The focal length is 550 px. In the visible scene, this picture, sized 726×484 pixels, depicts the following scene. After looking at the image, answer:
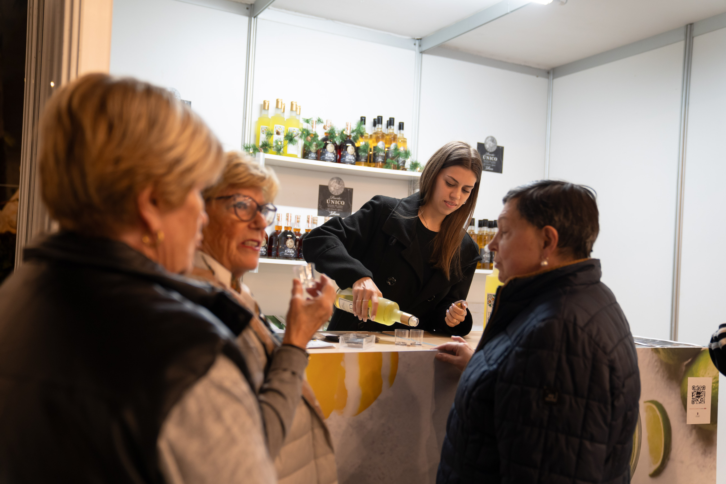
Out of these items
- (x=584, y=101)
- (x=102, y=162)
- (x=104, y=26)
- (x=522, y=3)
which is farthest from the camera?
(x=584, y=101)

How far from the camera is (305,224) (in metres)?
3.48

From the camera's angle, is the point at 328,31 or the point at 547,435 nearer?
the point at 547,435

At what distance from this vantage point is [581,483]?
1031 mm

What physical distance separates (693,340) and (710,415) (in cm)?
155

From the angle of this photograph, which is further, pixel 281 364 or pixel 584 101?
pixel 584 101

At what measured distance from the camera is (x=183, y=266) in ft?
2.25

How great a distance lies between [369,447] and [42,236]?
3.42ft

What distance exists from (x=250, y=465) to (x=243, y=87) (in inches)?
120

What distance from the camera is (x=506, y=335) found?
1211 millimetres

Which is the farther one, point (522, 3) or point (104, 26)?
point (522, 3)

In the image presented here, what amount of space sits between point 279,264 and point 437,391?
1.97 m

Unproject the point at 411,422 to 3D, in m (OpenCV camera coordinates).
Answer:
(0.13, 0.50, 1.51)

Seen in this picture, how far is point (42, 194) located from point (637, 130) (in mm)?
3782

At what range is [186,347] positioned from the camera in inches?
21.8

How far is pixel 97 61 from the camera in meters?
1.31

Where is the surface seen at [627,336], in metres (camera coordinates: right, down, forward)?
(0.55, 0.20, 1.15)

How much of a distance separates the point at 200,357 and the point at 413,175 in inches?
120

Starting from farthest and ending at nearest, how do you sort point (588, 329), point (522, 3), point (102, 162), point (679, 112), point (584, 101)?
1. point (584, 101)
2. point (679, 112)
3. point (522, 3)
4. point (588, 329)
5. point (102, 162)

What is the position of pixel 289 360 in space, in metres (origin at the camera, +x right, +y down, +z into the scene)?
(-0.12, 0.20, 0.92)

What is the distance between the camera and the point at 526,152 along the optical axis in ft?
13.9

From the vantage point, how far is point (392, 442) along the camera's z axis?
1.49 metres

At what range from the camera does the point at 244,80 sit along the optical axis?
10.9 feet
